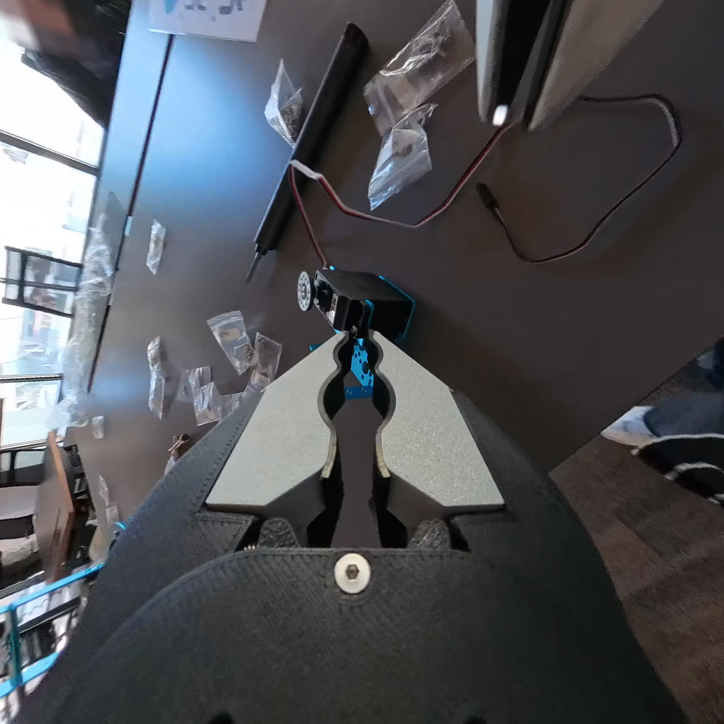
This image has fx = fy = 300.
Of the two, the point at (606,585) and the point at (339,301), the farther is the point at (339,301).
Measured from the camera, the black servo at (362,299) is 0.149 metres away.
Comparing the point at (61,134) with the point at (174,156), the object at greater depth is the point at (61,134).
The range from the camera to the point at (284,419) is 0.086 metres.
